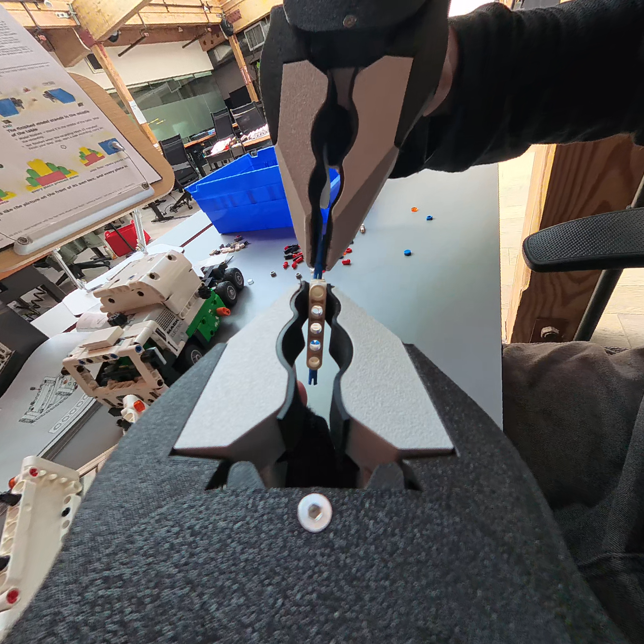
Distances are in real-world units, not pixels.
point (331,77) to point (230,269) dist	26.2 cm
point (560,169) to point (191,177) dist	519.3 cm
point (549,435) to point (327,129) dist	32.1 cm
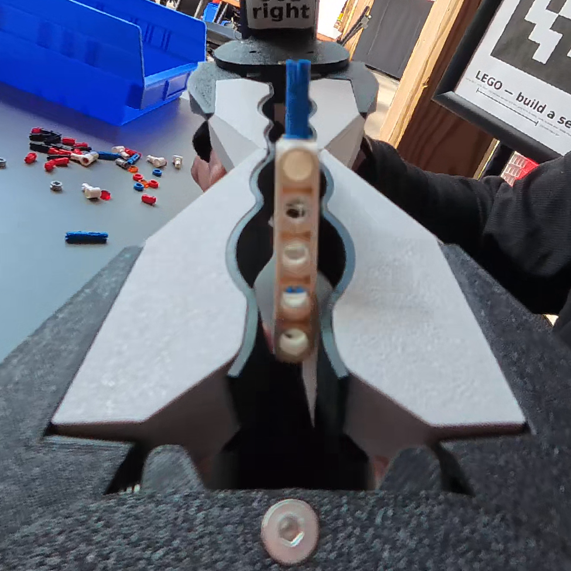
point (300,501) to point (311,204) dist	5.1 cm
point (566,117) to point (372,215) dist	58.3 cm
point (249,99) to point (392,330) dist	15.3 cm
